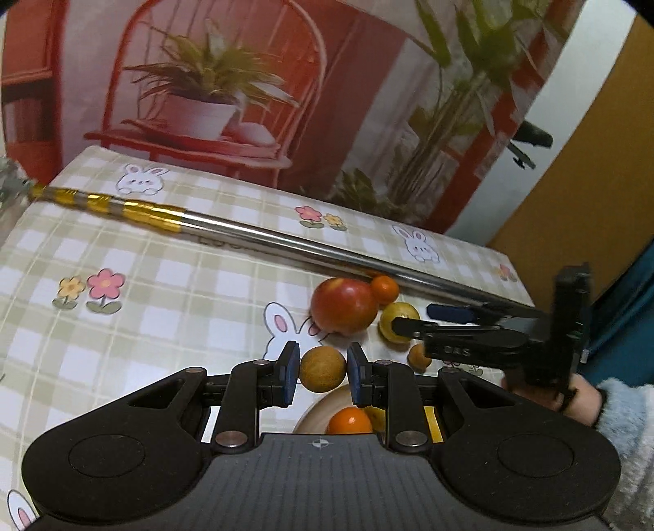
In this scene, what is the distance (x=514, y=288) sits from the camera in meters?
0.560

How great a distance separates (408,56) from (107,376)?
674 millimetres

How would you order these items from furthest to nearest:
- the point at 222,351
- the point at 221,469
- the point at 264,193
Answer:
the point at 264,193 → the point at 222,351 → the point at 221,469

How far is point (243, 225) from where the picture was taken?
34.2cm

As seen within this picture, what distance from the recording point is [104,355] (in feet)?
0.686

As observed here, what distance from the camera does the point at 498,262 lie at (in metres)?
0.610

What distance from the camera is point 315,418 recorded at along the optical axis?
233mm

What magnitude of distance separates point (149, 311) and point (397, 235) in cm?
40.8

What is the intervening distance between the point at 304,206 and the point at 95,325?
0.344 metres

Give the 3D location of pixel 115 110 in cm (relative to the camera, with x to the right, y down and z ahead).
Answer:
(-40.9, -33.0, 43.8)

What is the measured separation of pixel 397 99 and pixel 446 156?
19.9 cm

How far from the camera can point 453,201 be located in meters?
0.754

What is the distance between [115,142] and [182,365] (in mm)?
540

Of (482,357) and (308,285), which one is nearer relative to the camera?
(482,357)

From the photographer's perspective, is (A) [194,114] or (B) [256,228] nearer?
(B) [256,228]

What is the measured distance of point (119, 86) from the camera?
403 mm

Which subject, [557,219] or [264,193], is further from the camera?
[557,219]

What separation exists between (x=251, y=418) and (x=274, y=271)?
28.3cm

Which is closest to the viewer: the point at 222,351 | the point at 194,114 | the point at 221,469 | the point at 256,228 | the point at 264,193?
the point at 221,469

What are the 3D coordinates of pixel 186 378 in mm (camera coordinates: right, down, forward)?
(-45, 34, 91)

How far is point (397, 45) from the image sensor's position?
443 millimetres

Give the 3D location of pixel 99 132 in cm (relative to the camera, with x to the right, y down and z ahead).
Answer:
(-46.3, -30.2, 45.8)

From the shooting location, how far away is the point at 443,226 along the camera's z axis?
0.815m
